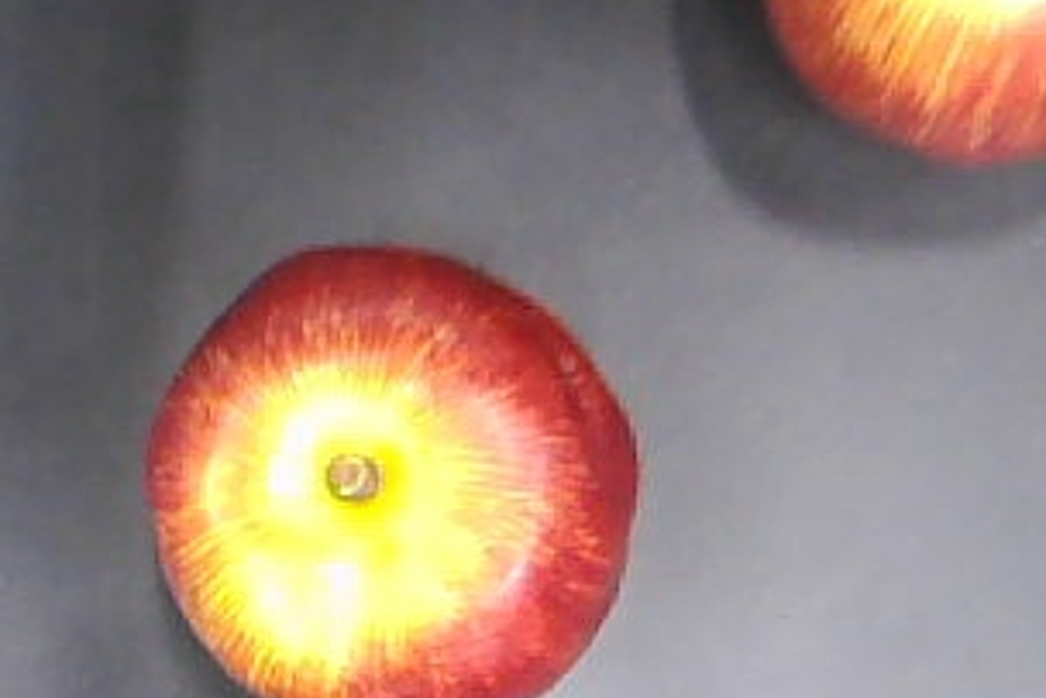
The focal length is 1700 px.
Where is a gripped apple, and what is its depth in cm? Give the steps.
Location: (393, 465)
Edges: (174, 386), (611, 604)
Apparent size = sqrt((611 - 174)**2 + (604 - 386)**2) = 488 px
True size ~ 7.0 cm
Depth = focal length * true size / apparent size = 1700 * 7.0 / 488 = 24.4 cm
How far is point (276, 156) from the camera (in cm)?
31.5
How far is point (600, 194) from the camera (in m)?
0.31
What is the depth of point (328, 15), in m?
0.31
